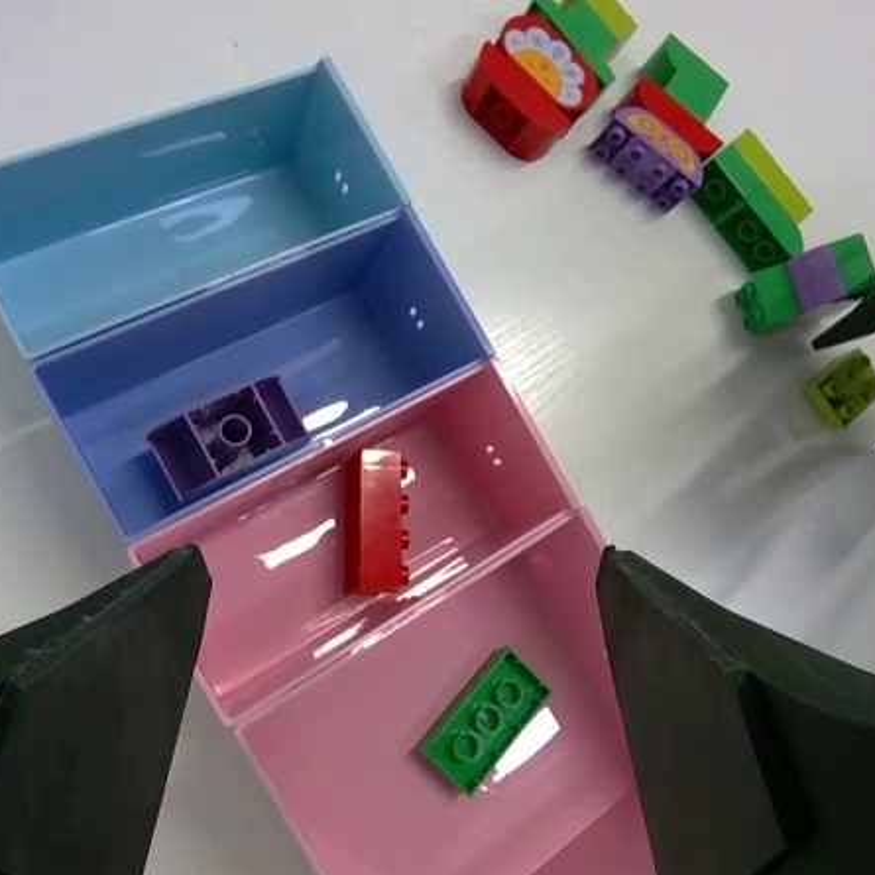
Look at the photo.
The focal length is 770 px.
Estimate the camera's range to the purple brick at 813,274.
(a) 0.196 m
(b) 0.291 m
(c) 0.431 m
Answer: (c)
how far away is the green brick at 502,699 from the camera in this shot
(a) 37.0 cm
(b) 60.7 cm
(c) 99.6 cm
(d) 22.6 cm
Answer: (a)
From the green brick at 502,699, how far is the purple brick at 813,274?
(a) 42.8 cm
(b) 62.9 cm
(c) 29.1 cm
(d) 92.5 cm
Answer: (c)
